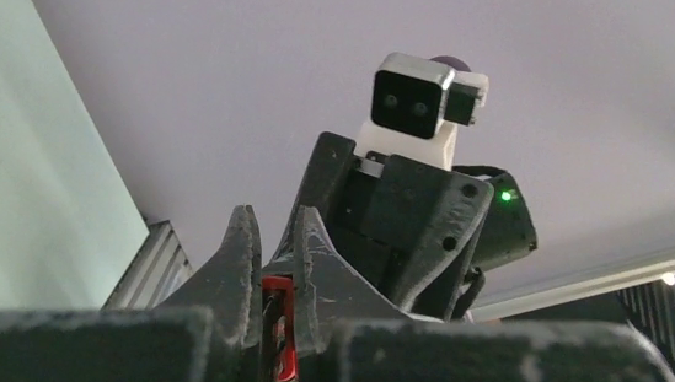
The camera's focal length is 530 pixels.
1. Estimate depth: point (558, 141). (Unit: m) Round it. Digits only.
0.79
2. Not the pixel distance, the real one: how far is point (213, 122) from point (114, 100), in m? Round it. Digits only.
0.15
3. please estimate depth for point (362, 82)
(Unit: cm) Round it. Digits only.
75
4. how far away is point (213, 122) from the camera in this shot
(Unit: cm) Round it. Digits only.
76
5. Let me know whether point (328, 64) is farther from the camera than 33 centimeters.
yes
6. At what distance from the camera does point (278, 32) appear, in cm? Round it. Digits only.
71
